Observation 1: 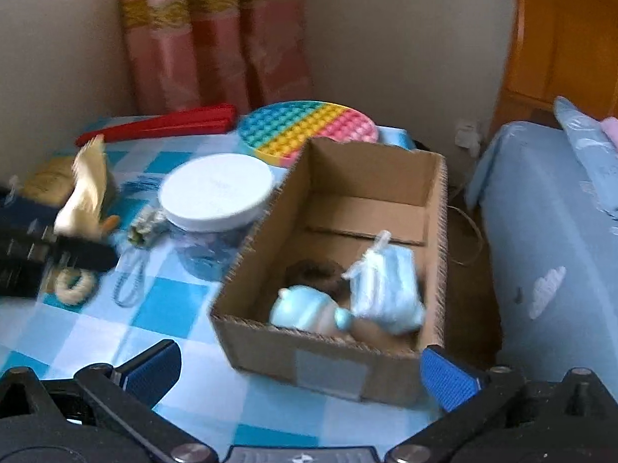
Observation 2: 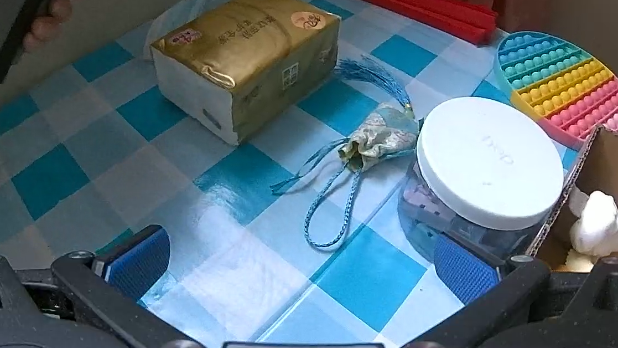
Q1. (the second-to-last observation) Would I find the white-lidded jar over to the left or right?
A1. left

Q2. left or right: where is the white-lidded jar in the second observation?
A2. right

